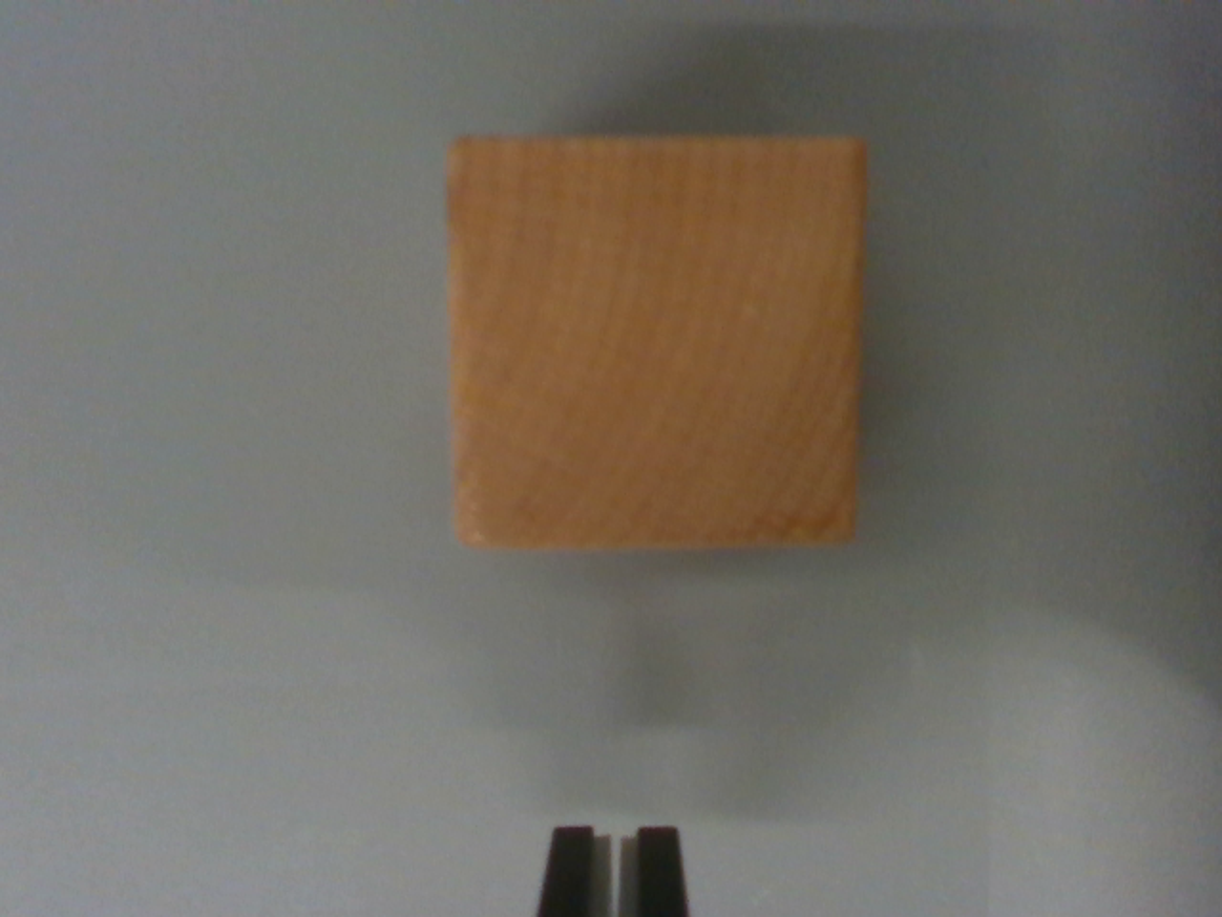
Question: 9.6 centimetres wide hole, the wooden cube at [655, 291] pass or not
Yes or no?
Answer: Yes

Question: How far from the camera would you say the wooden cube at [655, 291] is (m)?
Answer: About 0.122 metres

